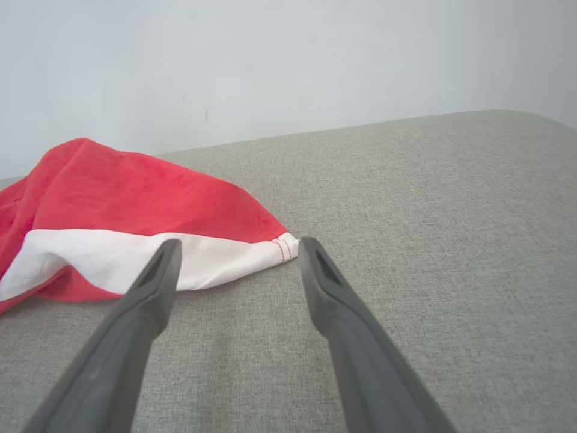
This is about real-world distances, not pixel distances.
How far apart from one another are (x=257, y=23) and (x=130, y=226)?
1.442ft

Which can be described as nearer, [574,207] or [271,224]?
[271,224]

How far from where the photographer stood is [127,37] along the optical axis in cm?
46.5

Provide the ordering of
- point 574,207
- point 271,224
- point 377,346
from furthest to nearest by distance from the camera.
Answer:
point 574,207 → point 271,224 → point 377,346

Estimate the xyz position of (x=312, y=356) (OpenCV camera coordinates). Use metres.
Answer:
(0.012, 0.071, 0.146)

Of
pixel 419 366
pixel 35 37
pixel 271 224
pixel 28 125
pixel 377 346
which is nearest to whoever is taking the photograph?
pixel 377 346

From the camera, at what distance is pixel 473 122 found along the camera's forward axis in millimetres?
381

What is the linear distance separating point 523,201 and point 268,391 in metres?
0.23

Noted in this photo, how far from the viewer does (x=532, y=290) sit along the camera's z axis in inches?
6.75

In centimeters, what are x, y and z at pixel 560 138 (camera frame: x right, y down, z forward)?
(28.1, -8.0, 33.3)

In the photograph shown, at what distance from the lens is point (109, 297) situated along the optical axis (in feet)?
0.52

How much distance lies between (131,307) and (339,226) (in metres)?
0.17

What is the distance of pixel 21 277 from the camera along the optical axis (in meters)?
0.15

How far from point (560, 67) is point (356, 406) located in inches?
27.52

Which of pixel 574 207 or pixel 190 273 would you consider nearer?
pixel 190 273

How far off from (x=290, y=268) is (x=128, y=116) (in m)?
0.50

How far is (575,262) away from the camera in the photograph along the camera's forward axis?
186 mm

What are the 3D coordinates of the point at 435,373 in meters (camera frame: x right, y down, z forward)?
(0.069, 0.073, 0.139)

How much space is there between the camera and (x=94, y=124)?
53.1cm

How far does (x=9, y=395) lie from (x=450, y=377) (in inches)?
9.04

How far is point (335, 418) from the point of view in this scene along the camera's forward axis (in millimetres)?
124

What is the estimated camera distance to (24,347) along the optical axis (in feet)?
0.50

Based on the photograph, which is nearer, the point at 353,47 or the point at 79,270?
the point at 79,270
